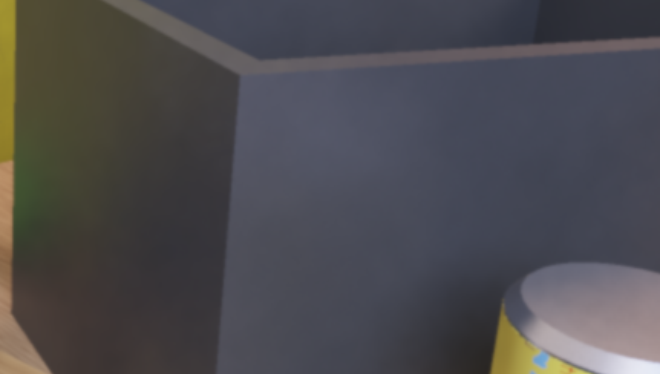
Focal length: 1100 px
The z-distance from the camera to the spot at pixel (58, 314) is 44.7 cm.
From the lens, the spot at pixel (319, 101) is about 31.3 cm away.
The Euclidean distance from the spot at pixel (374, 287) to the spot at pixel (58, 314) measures 16.0 cm.
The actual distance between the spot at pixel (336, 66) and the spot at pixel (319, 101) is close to 1.1 cm.
